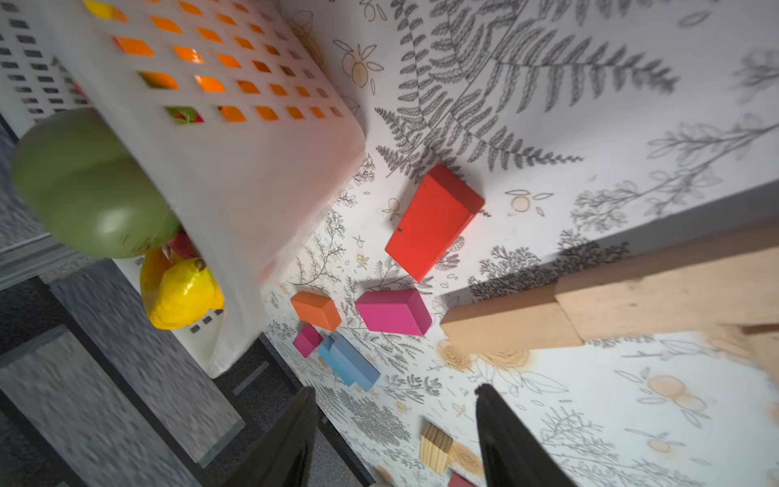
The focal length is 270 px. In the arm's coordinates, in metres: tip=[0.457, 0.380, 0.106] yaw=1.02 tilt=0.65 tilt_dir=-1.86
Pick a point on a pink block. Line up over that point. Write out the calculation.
Pink block: pixel (393, 311)
Spot straight below the gripper: (488, 263)
Gap right in the picture: about -0.054 m
Gap up in the picture: about -0.058 m
Picture right, in the arm's axes = (cos(yaw), sin(yaw)) = (cos(1.02), sin(1.02)) = (0.523, 0.852)
Picture up, in the arm's axes = (-sin(yaw), cos(yaw)) = (-0.852, 0.523)
Move = gap right * picture right + gap up * picture up = -0.054 * (0.523, 0.852) + (-0.058) * (-0.852, 0.523) = (0.021, -0.076) m
New position = tip + move = (0.457, 0.380) + (0.021, -0.076) = (0.478, 0.304) m
Distance to move = sqrt(0.021^2 + (-0.076)^2) = 0.079 m
Lined up before moving (within 0.02 m)? 0.079 >= 0.02, so no
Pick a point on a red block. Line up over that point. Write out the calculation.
Red block: pixel (444, 205)
Spot straight below the gripper: (488, 263)
Gap right in the picture: about -0.022 m
Gap up in the picture: about 0.034 m
Picture right, in the arm's axes = (cos(yaw), sin(yaw)) = (cos(1.02), sin(1.02)) = (0.523, 0.852)
Picture up, in the arm's axes = (-sin(yaw), cos(yaw)) = (-0.852, 0.523)
Move = gap right * picture right + gap up * picture up = -0.022 * (0.523, 0.852) + 0.034 * (-0.852, 0.523) = (-0.040, -0.001) m
New position = tip + move = (0.457, 0.380) + (-0.040, -0.001) = (0.417, 0.379) m
Distance to move = sqrt((-0.040)^2 + (-0.001)^2) = 0.040 m
Lined up before moving (within 0.02 m)? 0.040 >= 0.02, so no
